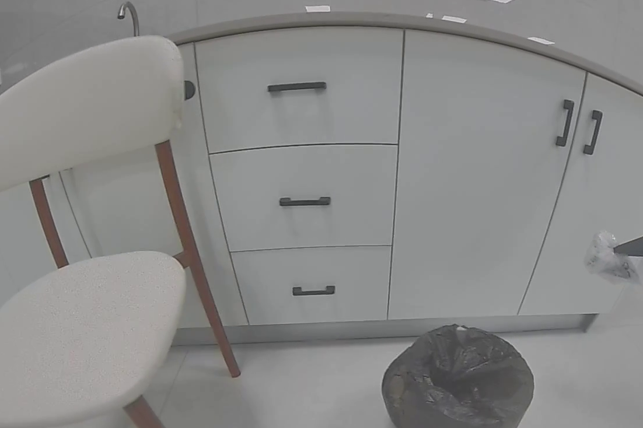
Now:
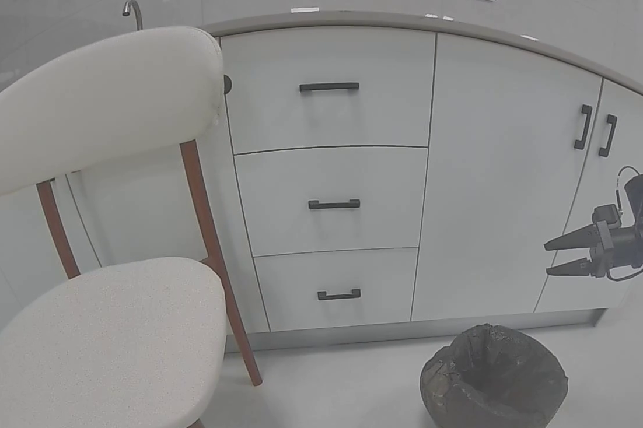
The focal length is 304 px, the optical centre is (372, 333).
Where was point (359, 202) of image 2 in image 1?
[330, 200]
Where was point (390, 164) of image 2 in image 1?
[360, 162]
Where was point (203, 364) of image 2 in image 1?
[148, 351]
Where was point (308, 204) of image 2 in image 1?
[280, 201]
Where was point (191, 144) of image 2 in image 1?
[166, 145]
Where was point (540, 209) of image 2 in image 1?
[520, 208]
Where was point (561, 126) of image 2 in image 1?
[541, 123]
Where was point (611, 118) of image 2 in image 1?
[596, 114]
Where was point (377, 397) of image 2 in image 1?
[349, 395]
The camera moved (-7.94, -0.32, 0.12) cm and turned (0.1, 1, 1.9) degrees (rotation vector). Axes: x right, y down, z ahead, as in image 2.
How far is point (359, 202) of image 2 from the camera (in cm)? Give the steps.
Match in image 1: (330, 200)
Lens distortion: too large to triangulate
Depth by eye ≈ 58.0 cm
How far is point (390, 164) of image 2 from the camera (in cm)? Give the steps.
Match in image 1: (360, 162)
Lens distortion: too large to triangulate
Depth by eye ≈ 54.8 cm
